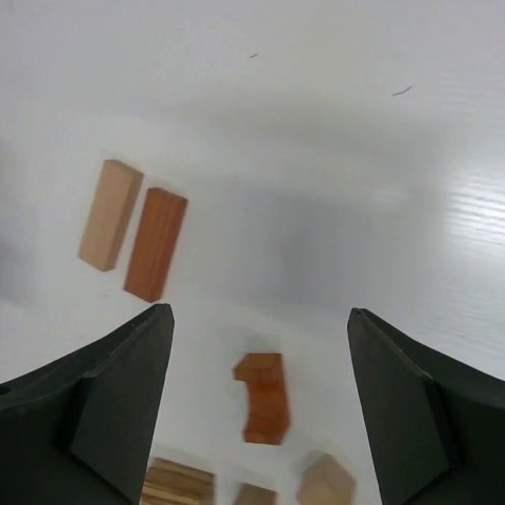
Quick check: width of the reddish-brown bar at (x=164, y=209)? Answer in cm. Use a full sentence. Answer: To fit around the reddish-brown bar at (x=164, y=209), the fingers should spread 3.2 centimeters.
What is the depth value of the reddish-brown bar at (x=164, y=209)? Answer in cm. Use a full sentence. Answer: The distance from the camera to the reddish-brown bar at (x=164, y=209) is 31.6 centimeters.
